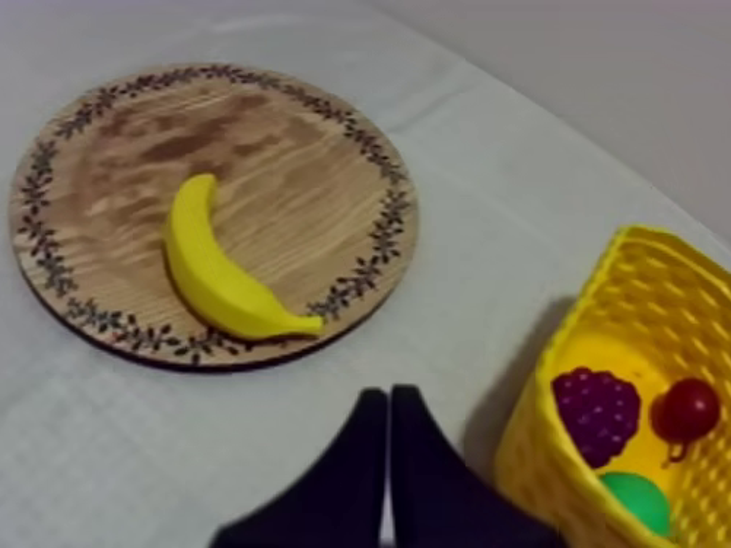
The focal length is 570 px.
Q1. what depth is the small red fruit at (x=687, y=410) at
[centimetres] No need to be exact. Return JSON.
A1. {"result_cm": 34}

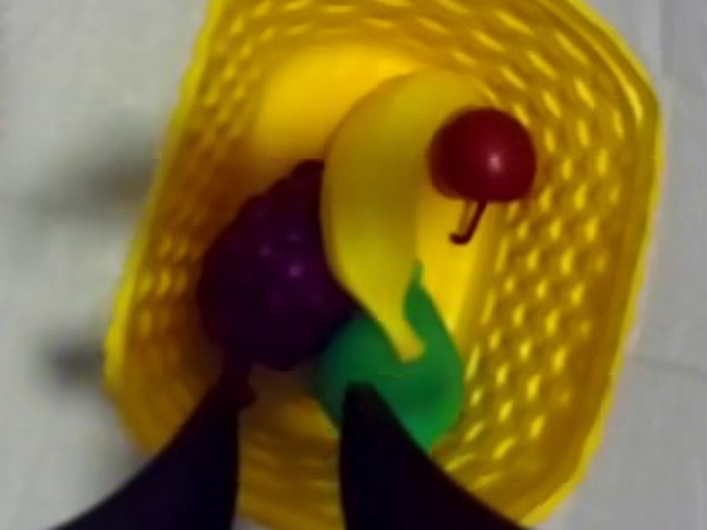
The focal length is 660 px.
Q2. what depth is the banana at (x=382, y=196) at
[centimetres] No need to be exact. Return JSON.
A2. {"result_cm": 24}

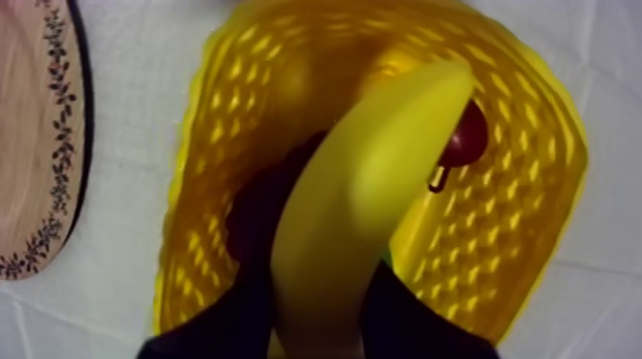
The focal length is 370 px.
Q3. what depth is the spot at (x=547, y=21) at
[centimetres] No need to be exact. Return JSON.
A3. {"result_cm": 22}

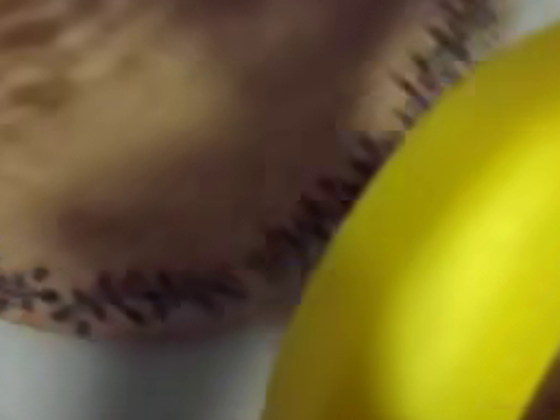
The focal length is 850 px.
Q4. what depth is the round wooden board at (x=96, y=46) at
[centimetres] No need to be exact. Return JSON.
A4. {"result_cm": 33}

